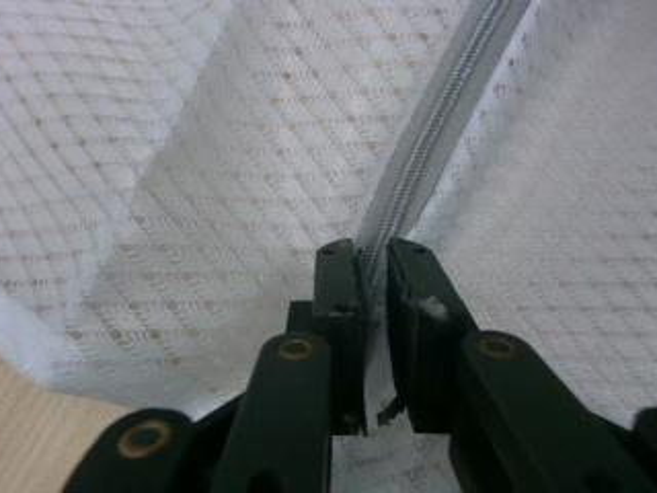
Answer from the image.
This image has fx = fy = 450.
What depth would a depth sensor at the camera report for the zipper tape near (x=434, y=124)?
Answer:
approx. 106 millimeters
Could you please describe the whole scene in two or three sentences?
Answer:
A black two-fingered gripper reaches in from the bottom of the view, with its fingertips on either side of a grey zipper. The zipper runs up toward the top right across white mesh fabric with a pattern of small holes. A bit of light, wood-like surface shows in the lower left corner.
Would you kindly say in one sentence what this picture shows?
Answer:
The picture shows a black gripper with its fingertips at a grey zipper on white mesh fabric.
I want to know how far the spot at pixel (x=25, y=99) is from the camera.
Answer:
approx. 121 millimeters
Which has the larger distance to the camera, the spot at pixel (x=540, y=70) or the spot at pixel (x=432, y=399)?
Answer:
the spot at pixel (x=540, y=70)
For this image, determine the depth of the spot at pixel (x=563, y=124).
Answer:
approx. 127 millimeters
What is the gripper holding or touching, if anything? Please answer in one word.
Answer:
Zipper
